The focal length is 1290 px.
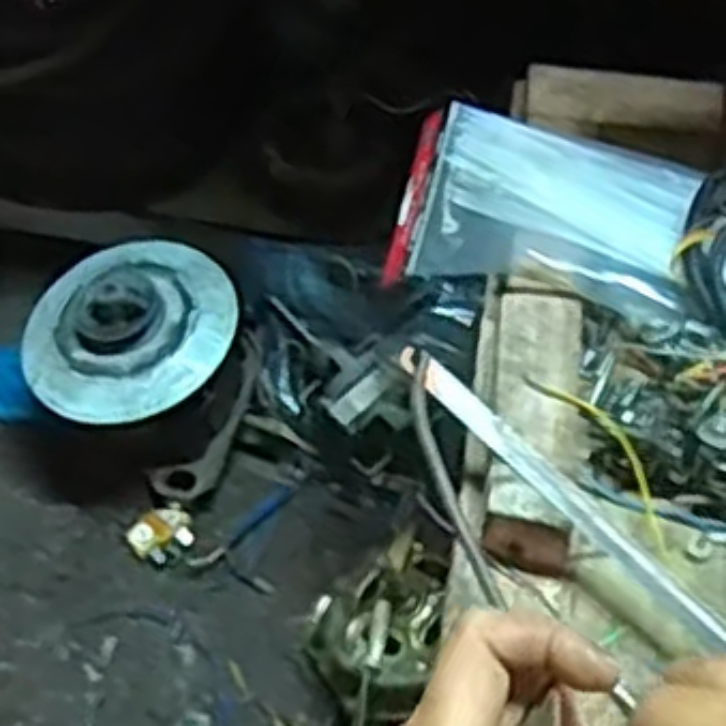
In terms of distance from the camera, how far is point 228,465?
978 millimetres

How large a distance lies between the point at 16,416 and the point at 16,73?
260 millimetres

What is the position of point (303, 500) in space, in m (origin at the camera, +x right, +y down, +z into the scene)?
(-0.045, 0.101, 0.971)

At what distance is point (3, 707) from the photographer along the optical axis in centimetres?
87.3

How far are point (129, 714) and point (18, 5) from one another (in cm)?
51.6

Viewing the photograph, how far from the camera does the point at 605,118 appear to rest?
0.700 meters

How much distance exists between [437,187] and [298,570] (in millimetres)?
382

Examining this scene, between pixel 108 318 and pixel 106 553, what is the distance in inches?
6.81

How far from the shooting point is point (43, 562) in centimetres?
93.1

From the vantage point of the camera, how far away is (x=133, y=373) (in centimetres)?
87.8

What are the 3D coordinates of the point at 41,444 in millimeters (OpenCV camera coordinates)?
(-242, 61, 980)

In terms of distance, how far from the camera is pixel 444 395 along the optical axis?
1.947 feet

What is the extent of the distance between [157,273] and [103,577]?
0.719ft

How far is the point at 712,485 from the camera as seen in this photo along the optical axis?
1.931 ft

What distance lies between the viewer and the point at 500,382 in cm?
60.3

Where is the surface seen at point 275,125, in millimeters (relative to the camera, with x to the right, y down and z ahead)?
(-70, -190, 1023)

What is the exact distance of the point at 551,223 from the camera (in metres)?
0.649

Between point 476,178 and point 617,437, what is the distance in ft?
0.511
